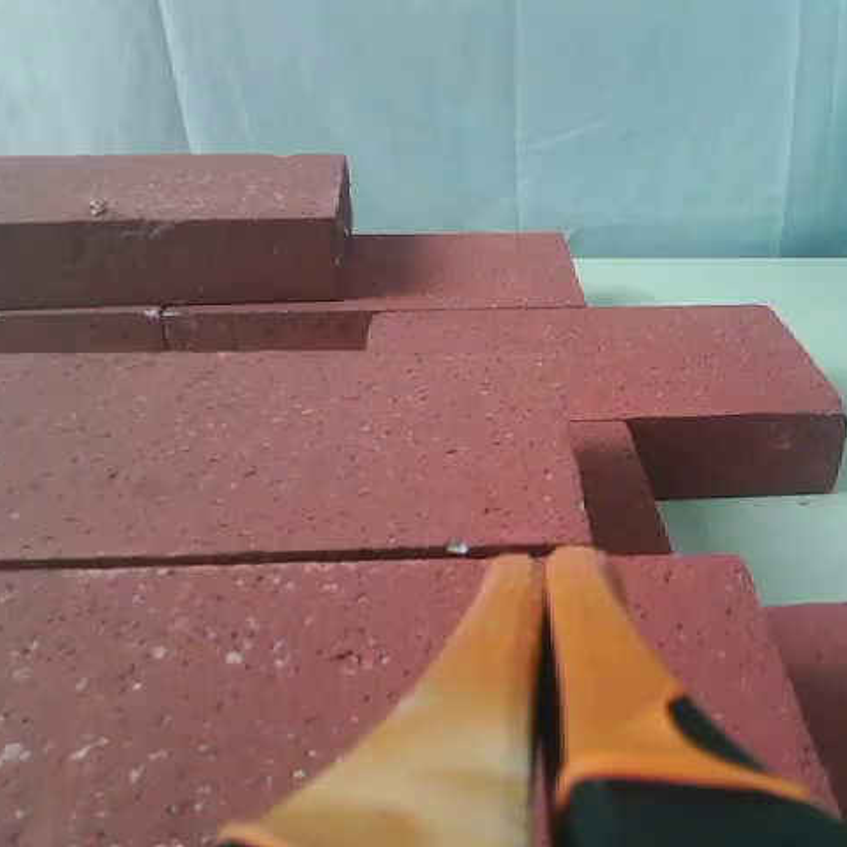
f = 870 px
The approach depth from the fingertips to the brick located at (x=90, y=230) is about 357mm.
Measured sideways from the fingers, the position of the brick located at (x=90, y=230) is 236mm to the left.
